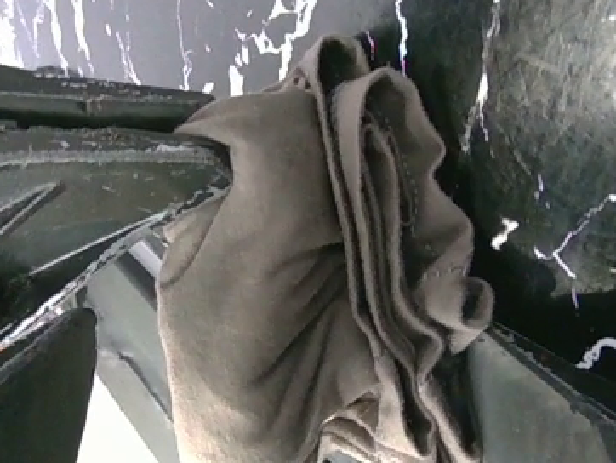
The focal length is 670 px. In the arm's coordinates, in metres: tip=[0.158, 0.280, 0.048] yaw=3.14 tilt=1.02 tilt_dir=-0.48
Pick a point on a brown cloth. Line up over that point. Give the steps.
Brown cloth: at (319, 295)
Going straight down, the gripper lands at: (274, 328)
Error right in the picture: about 0.008 m
Error up in the picture: about 0.011 m
Picture right, in the arm's axes = (cos(yaw), sin(yaw)) = (cos(3.14), sin(3.14)) = (-1.000, 0.002)
Picture up, in the arm's axes = (-sin(yaw), cos(yaw)) = (-0.002, -1.000)
Move = error right * picture right + error up * picture up = 0.008 * (-1.000, 0.002) + 0.011 * (-0.002, -1.000) = (-0.008, -0.011) m
Goal = tip + move = (0.158, 0.280) + (-0.008, -0.011) = (0.150, 0.269) m
Distance to move = sqrt((-0.008)^2 + (-0.011)^2) = 0.014 m
Lined up already (within 0.02 m)? 0.014 < 0.02, so yes
